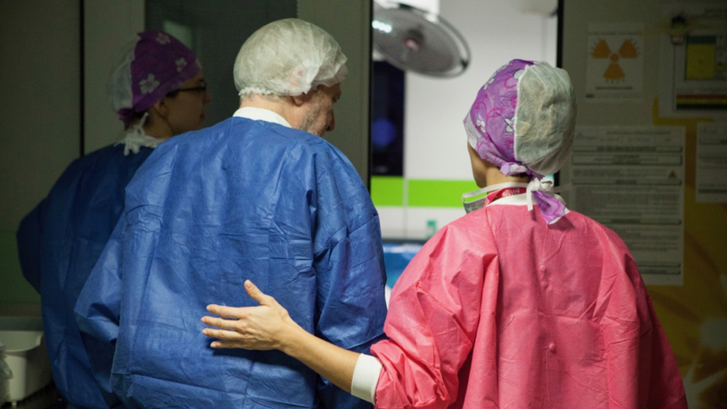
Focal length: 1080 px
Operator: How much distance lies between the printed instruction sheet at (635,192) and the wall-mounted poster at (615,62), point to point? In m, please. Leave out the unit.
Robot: 0.28
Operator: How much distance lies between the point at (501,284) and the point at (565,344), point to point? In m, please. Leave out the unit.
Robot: 0.12
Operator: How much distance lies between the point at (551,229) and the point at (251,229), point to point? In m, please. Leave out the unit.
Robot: 0.40
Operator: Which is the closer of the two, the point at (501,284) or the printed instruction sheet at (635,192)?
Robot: point at (501,284)
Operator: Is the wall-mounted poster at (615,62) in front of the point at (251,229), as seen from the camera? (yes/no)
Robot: no
